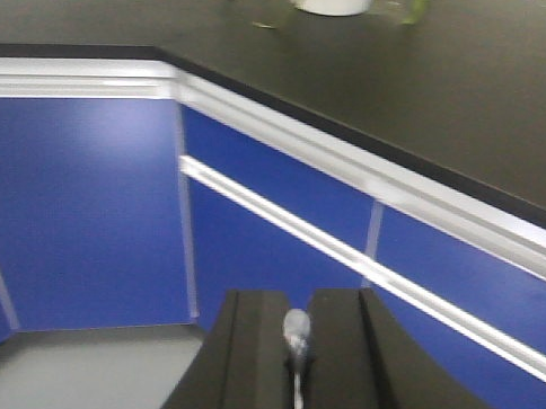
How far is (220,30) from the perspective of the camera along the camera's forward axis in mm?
884

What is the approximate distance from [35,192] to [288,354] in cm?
97.0

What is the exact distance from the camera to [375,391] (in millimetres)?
83

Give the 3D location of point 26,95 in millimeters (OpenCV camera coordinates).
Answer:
(-375, -168, 870)

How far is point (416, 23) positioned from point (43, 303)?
35.04 inches

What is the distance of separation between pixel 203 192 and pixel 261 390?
88.4 centimetres

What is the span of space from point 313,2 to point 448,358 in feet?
2.007

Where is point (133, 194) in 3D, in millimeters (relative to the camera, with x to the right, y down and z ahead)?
(-243, -18, 991)

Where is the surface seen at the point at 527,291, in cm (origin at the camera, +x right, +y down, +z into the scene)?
(29.3, 10.0, 63.8)

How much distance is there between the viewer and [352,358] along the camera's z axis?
0.089 metres

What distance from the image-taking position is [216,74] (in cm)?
78.2

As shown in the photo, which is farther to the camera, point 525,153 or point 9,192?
point 9,192

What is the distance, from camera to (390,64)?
31.63 inches

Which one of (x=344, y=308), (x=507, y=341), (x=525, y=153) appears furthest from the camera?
(x=507, y=341)

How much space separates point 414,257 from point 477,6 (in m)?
0.566

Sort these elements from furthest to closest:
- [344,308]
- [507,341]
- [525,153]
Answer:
[507,341], [525,153], [344,308]

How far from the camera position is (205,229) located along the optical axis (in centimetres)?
101.4

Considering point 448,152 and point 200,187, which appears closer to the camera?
point 448,152

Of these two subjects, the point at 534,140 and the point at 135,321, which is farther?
the point at 135,321

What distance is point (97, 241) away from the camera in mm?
1052

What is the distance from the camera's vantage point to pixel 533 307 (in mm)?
644

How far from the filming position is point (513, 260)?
62.5 cm

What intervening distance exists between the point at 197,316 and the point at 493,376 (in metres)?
0.628
